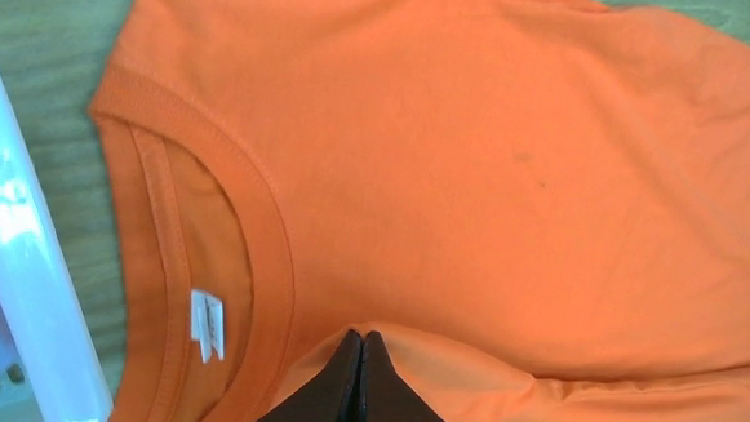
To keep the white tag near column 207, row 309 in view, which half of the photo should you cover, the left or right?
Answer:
right
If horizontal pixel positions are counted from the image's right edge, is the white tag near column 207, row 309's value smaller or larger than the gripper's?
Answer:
larger
